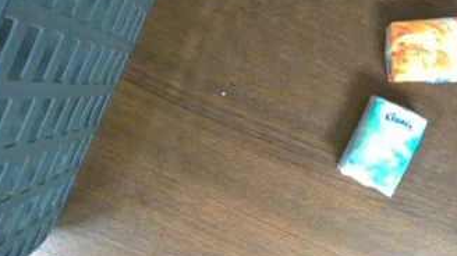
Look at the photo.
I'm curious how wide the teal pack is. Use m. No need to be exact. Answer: 0.05
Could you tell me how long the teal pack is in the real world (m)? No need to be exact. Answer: 0.08
